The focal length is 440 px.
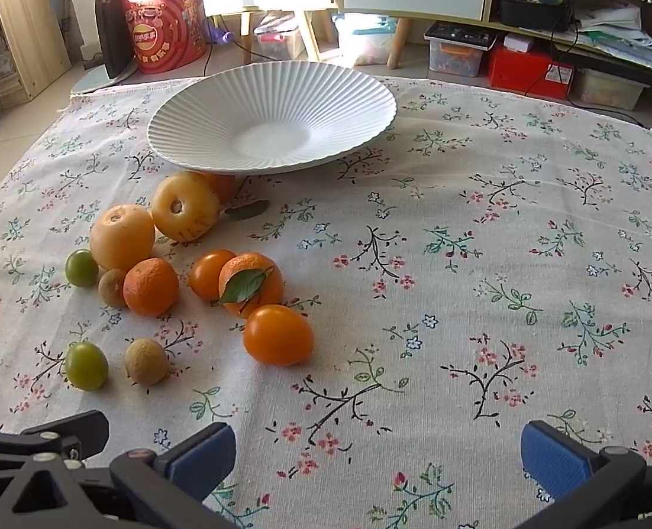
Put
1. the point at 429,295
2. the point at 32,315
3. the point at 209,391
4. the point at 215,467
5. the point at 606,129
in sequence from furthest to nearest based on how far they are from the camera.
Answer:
the point at 606,129, the point at 32,315, the point at 429,295, the point at 209,391, the point at 215,467

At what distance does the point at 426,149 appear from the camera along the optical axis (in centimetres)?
36.6

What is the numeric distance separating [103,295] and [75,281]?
39 mm

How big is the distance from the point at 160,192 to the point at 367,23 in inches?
41.76

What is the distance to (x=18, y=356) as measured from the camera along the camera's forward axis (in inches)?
10.36

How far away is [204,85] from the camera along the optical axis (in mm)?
407

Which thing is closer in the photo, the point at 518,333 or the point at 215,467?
the point at 215,467

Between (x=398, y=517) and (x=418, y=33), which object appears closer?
(x=398, y=517)

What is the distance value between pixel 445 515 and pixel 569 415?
90 mm

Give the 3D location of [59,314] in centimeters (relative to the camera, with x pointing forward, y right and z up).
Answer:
(28.5, -20.1, -3.0)

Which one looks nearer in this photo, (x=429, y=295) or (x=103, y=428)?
(x=103, y=428)

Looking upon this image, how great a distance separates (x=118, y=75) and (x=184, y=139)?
127.4cm

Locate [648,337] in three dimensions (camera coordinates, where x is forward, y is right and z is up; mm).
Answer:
(231, 212, -42)

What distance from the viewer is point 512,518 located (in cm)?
17.1

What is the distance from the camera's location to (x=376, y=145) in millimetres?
377

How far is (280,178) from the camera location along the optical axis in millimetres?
346

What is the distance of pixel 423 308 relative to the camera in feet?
0.85

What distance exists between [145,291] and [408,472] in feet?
0.62

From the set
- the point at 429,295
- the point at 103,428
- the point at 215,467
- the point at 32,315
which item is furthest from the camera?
the point at 32,315

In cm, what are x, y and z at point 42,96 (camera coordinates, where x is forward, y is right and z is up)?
(144.8, -117.9, 73.0)

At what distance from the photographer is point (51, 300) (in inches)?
11.64

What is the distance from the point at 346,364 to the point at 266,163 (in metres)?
0.17

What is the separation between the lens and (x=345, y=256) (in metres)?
0.29
